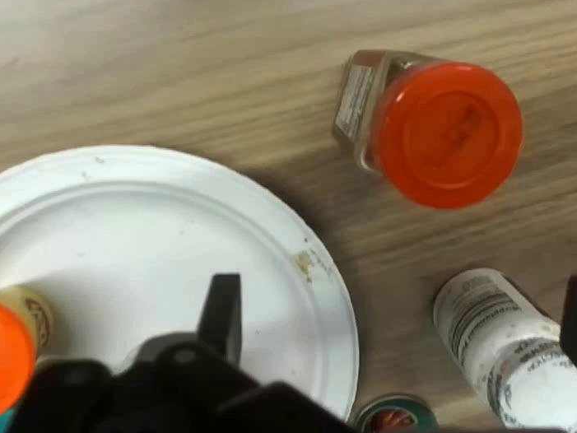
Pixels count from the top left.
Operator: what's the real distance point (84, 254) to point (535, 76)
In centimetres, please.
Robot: 23.0 cm.
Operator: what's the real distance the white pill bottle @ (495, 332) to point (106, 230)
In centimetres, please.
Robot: 18.2 cm.
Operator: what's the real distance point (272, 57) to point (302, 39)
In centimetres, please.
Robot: 1.6 cm.
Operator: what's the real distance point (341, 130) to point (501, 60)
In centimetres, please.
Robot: 8.8 cm.
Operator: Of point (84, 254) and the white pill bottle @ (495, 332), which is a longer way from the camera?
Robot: Point (84, 254).
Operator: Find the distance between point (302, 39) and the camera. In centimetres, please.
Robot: 27.2 cm.
